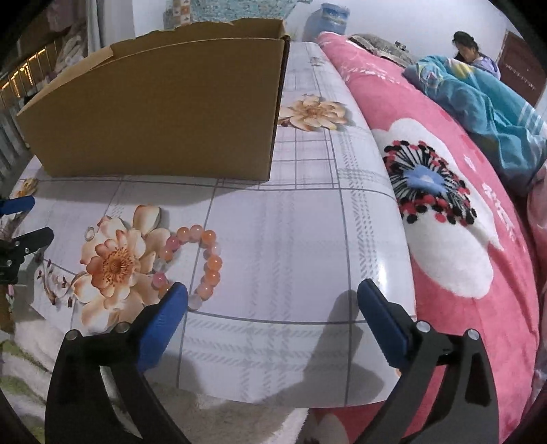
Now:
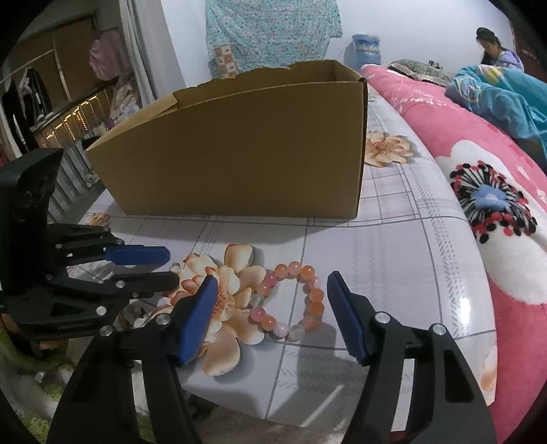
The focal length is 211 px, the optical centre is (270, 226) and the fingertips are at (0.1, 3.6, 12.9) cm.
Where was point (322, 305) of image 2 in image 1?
[218, 274]
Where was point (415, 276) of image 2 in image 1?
[325, 249]
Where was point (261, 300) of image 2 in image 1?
[163, 265]
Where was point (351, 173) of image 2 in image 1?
[264, 134]
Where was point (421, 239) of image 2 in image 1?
[336, 211]
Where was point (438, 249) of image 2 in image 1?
[354, 223]
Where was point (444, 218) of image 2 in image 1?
[366, 192]
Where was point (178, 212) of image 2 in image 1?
[98, 172]
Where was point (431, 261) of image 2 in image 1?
[344, 235]
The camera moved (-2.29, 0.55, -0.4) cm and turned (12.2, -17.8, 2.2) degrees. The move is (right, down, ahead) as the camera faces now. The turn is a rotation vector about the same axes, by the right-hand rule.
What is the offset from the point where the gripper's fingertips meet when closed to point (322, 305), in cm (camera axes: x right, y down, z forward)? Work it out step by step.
Same point in image 1: (218, 274)
Lens distortion: too large to triangulate
Depth by eye ≈ 12.6 cm
Right of the camera ≈ 3.3 cm
Down from the camera ≈ 5.1 cm
From the fingertips = (right, down, depth) − fingertips = (3.3, 5.1, 12.6) − (0.1, 3.6, 12.9) = (3.2, 1.5, -0.3) cm
Would the fingertips close on that exact spot? maybe
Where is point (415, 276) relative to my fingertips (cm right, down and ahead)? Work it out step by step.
Same point in image 1: (325, 249)
Lens distortion: too large to triangulate
Depth by eye ≈ 11.4 cm
Right of the camera ≈ 9.7 cm
Down from the camera ≈ 3.4 cm
From the fingertips = (right, down, depth) − fingertips = (9.7, 3.4, 11.4) − (0.1, 3.6, 12.9) = (9.6, -0.2, -1.5) cm
Would the fingertips close on that exact spot? no
